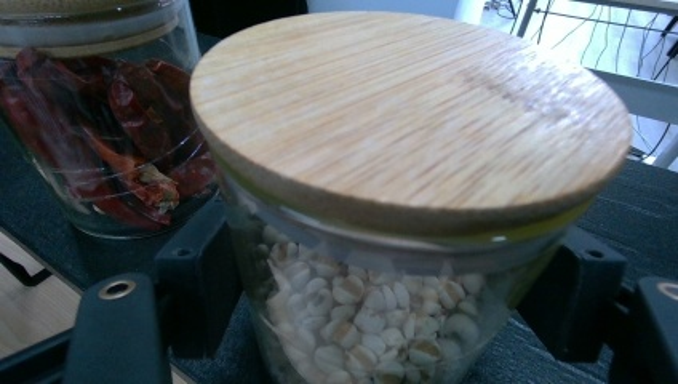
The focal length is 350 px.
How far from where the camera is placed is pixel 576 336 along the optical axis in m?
0.071

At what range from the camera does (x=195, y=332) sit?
7.2 centimetres

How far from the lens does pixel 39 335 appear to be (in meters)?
0.280

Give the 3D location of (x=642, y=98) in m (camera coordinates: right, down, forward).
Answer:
(1.241, -0.382, 1.413)

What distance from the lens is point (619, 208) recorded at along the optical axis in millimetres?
206

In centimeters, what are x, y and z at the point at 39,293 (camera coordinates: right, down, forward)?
(-26.6, 9.1, 30.7)

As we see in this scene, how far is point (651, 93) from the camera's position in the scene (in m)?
1.404

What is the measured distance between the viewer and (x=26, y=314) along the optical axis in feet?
0.960

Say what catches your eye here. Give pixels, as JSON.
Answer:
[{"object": "round wooden lid", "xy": [408, 112]}]

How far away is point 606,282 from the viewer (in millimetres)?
68

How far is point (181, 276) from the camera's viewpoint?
0.068 meters
